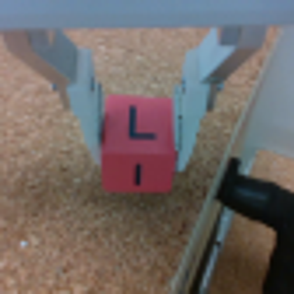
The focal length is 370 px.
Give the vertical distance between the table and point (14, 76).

0.000m

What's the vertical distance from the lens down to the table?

0.182m

